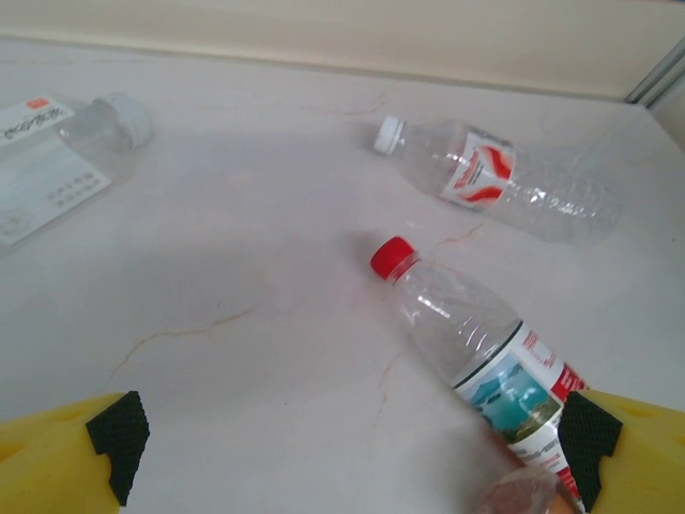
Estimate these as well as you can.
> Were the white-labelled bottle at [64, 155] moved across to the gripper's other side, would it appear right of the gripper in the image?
yes
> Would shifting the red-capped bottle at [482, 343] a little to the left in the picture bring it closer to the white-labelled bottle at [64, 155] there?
yes
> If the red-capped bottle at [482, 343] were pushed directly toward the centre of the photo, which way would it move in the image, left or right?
left
